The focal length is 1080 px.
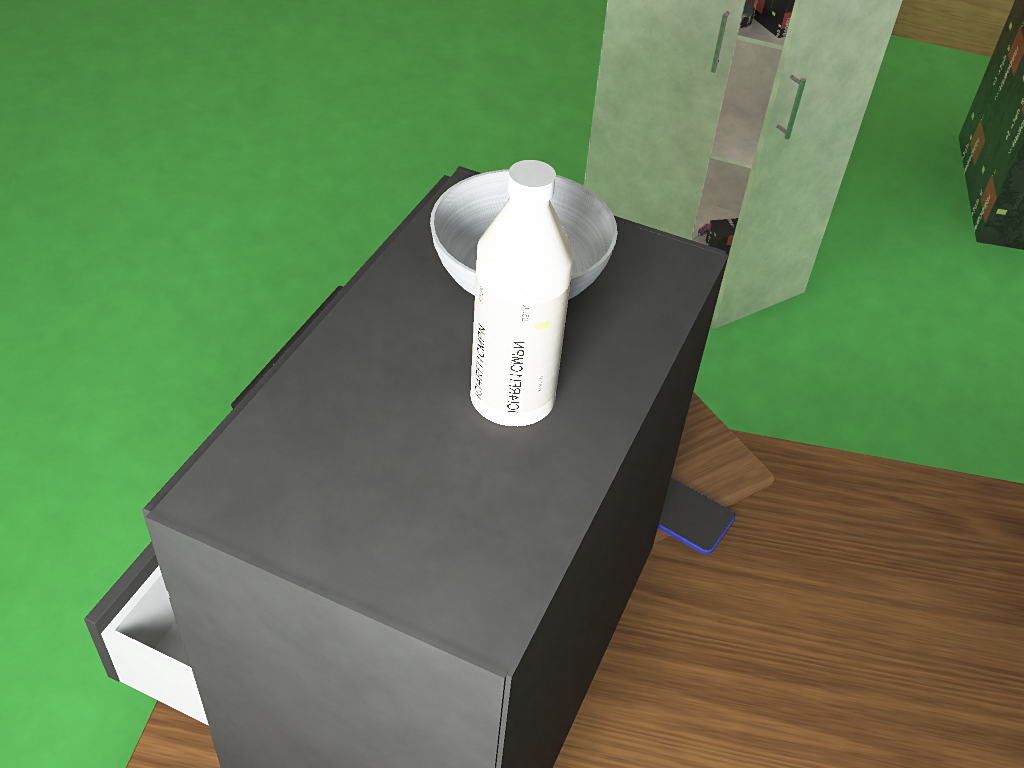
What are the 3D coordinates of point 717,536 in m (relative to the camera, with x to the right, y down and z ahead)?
(0.247, 0.183, 1.293)

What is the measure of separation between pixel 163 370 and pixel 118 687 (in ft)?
2.467

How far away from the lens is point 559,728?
40.12 inches

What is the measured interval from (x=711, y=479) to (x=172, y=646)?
682 millimetres

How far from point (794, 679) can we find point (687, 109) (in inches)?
61.21

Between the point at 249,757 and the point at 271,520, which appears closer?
the point at 271,520

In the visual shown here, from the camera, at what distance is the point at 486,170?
2914 millimetres

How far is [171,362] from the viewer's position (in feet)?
7.683

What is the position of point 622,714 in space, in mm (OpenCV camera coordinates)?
(117, 349, 1135)

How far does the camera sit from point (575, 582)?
0.778 metres

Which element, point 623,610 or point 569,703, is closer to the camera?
point 569,703

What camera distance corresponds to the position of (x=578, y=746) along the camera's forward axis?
1108 mm

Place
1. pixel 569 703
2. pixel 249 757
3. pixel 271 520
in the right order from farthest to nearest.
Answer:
pixel 569 703
pixel 249 757
pixel 271 520

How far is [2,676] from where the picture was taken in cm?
180.9

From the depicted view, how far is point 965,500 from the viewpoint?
1.368 metres

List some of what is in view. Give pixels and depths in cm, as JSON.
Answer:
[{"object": "bottle", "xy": [521, 301], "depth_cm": 71.7}]

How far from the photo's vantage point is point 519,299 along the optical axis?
2.348ft

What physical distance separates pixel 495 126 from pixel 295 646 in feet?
8.155
